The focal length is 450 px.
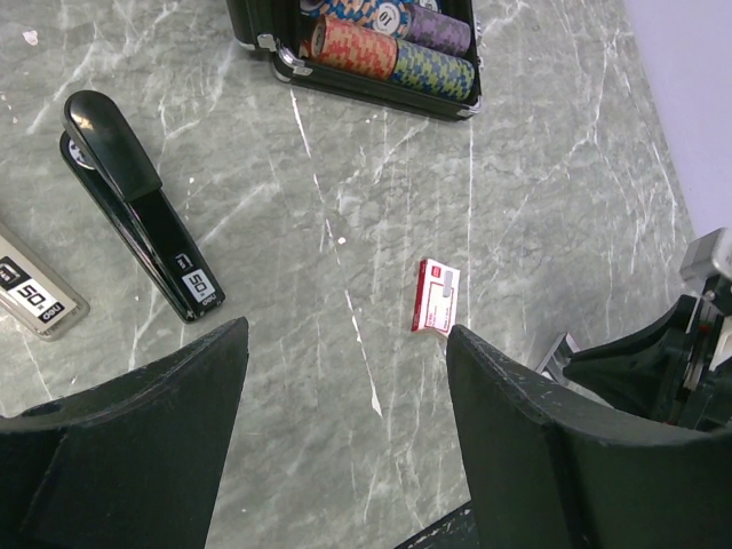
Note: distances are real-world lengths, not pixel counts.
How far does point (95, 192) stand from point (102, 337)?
0.313ft

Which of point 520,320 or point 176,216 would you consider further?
point 520,320

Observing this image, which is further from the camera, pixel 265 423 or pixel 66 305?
pixel 265 423

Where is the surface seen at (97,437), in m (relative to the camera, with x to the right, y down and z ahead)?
(-0.040, 0.024, 0.067)

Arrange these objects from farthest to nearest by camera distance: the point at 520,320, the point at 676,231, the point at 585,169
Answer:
1. the point at 676,231
2. the point at 585,169
3. the point at 520,320

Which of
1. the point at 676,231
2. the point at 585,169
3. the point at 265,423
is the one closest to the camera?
the point at 265,423

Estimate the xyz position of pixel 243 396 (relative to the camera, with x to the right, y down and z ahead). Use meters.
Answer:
(-0.088, 0.086, 0.325)

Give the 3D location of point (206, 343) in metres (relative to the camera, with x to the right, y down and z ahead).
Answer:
(-0.042, 0.017, 0.117)

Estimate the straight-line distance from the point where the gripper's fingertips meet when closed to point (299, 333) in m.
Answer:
0.210

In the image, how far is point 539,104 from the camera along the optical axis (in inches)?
21.39

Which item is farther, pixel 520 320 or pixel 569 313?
pixel 569 313

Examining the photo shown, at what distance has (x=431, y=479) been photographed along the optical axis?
0.386 m

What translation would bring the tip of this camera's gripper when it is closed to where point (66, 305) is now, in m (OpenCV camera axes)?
(-0.166, -0.001, 0.106)

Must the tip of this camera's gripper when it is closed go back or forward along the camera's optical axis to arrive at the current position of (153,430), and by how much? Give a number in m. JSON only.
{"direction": "back", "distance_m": 0.065}

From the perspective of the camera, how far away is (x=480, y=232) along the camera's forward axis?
1.514 ft

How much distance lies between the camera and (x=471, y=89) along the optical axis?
0.439 m

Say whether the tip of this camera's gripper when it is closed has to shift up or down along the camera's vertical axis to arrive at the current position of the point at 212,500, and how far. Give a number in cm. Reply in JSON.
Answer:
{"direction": "down", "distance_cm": 4.2}

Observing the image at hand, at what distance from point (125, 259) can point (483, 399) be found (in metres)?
0.279

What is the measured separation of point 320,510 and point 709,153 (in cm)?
73.4

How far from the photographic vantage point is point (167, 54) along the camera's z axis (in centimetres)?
34.0

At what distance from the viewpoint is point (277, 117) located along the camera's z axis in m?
0.375

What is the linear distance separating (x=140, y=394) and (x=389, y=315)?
0.316 meters

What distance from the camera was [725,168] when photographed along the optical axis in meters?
0.650

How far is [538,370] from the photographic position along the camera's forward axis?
469 millimetres

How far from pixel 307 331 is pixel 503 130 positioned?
327 mm

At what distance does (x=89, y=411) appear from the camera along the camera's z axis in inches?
2.93

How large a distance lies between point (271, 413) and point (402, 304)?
146mm
